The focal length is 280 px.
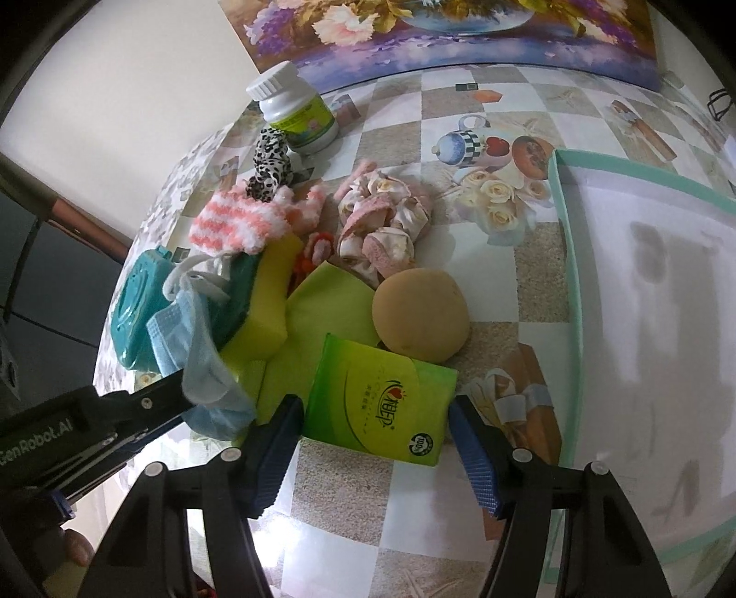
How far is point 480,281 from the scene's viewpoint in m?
0.151

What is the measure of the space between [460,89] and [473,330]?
261 mm

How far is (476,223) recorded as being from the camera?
162 mm

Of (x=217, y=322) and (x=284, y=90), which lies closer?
(x=217, y=322)

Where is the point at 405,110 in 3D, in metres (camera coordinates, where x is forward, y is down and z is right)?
(0.225, -0.216, 0.033)

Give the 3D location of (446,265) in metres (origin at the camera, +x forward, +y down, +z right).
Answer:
(0.162, -0.035, 0.044)

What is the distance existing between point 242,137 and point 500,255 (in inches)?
16.25

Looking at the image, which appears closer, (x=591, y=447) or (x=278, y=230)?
(x=591, y=447)

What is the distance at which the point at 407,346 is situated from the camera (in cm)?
13.1

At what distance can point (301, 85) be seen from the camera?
7.29 inches

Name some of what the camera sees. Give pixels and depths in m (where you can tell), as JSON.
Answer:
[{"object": "tan round sponge", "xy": [421, 315], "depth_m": 0.131}, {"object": "pink-white fuzzy sock", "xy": [235, 226]}, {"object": "pink scrunchie", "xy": [384, 230], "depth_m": 0.156}, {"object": "mint-rimmed white tray", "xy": [564, 221], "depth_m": 0.116}, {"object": "leopard scrunchie", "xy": [269, 163], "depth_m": 0.205}, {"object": "white pill bottle", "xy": [297, 111], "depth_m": 0.199}]

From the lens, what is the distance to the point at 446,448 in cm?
13.1

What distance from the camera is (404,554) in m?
0.116

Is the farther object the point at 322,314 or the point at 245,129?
the point at 245,129

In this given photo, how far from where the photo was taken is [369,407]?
4.48 inches

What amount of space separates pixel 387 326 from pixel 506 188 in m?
0.129

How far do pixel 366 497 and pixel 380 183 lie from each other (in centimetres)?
19.3

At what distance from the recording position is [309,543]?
134mm
